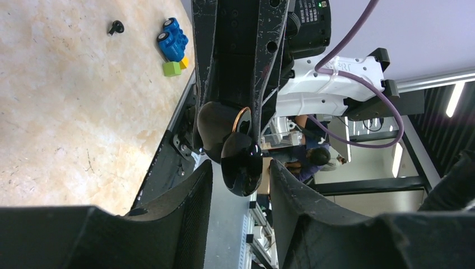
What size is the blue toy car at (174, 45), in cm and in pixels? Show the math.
Physical size ≈ 8.0 cm
Edge pixels: (163, 25), (182, 58)
Apparent size = √((182 - 163)² + (58 - 25)²) = 38 px
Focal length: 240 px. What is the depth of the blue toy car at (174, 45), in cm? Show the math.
Depth = focal length × physical size / apparent size = 240 × 8.0 / 38 = 50.5 cm
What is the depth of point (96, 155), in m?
0.32
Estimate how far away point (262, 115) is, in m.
0.21
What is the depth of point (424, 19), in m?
0.63
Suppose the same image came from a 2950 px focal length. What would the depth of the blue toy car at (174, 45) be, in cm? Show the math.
Depth = focal length × physical size / apparent size = 2950 × 8.0 / 38 = 621.1 cm
